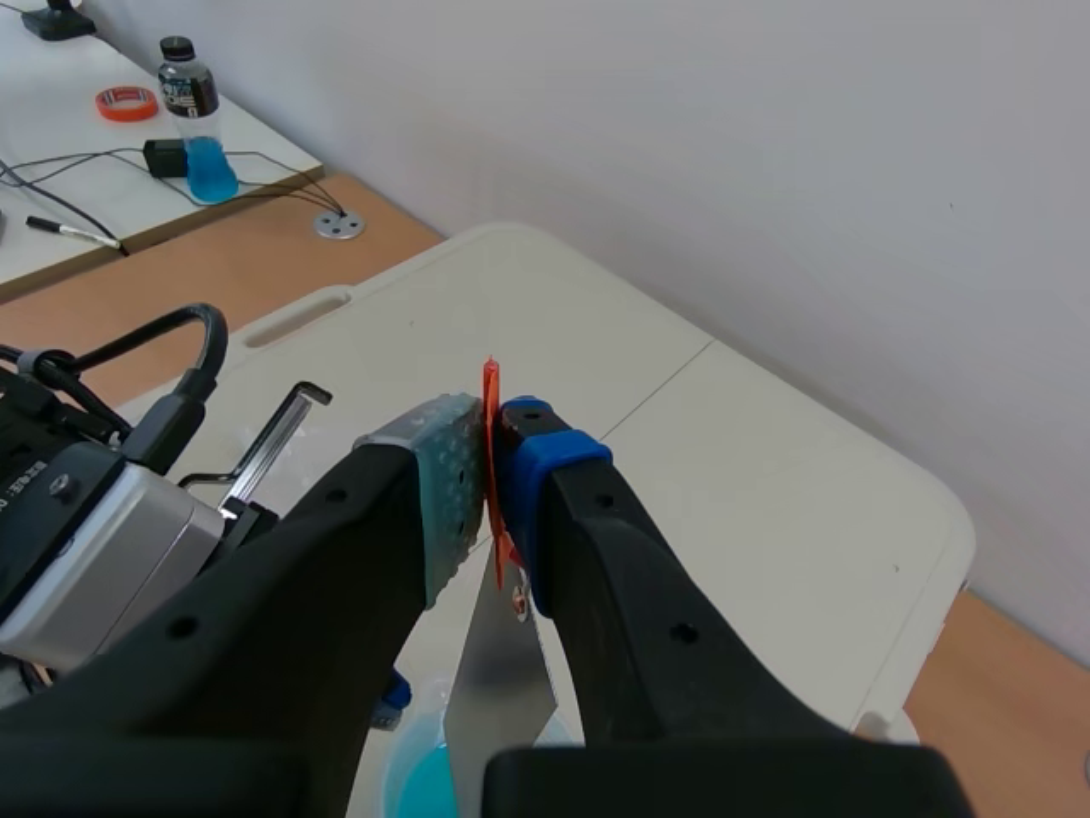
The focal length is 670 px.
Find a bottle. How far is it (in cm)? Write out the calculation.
Position in the image: (188, 84)
Edge pixels: (175, 35), (216, 201)
Apparent span = √((216 − 175)² + (201 − 35)²) = 171 px
True span ≈ 22.5 cm
Distance from the camera = focal length × true span / apparent span = 670 × 22.5 / 171 = 88.2 cm
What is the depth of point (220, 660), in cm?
6.0
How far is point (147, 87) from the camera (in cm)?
118.4
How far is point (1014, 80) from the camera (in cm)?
47.7
